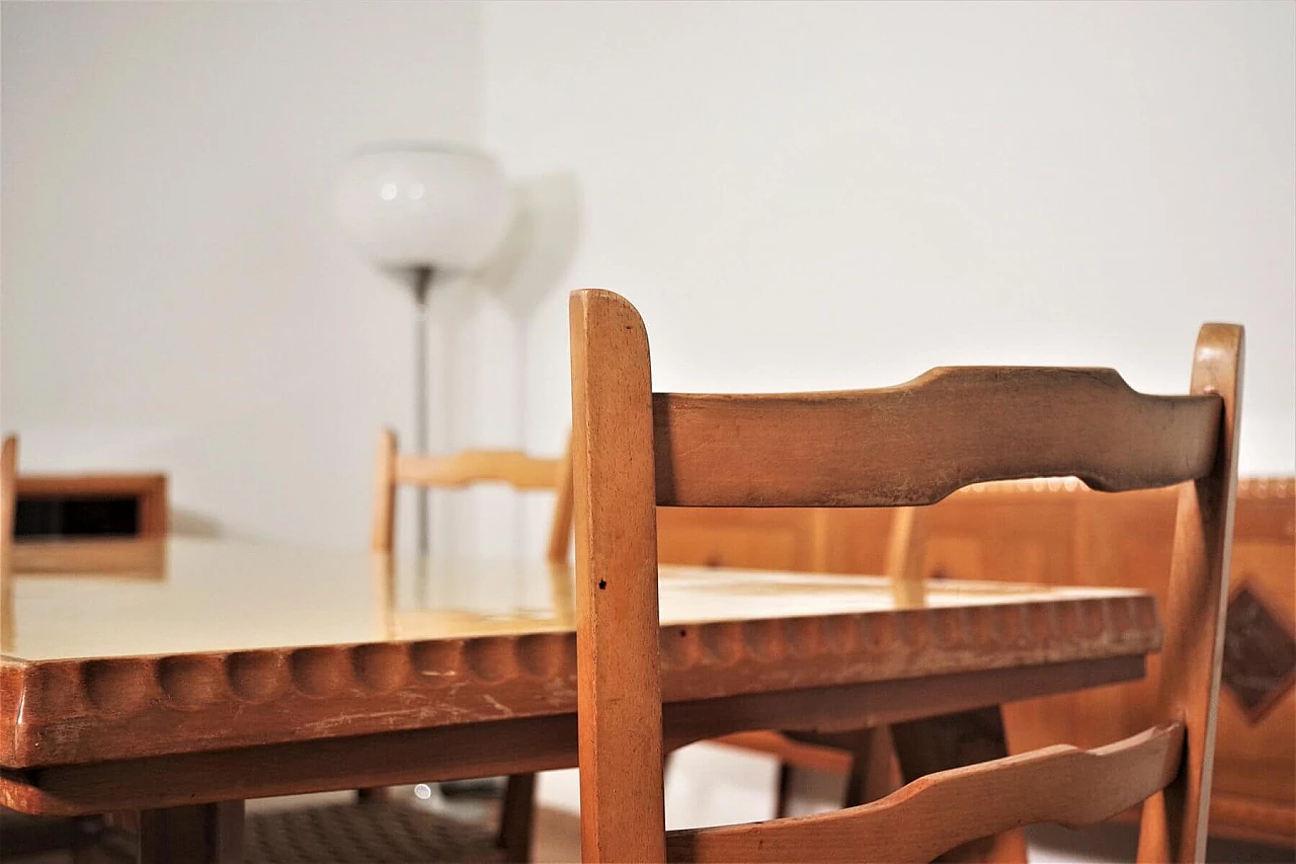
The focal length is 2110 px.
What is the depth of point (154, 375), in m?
5.484
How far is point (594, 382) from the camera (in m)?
1.948
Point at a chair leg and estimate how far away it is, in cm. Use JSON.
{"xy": [517, 817], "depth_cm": 349.1}
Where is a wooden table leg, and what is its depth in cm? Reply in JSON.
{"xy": [956, 754], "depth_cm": 269.1}
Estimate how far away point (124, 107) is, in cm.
539.7
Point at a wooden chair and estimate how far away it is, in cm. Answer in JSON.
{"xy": [464, 476], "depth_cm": 382.6}
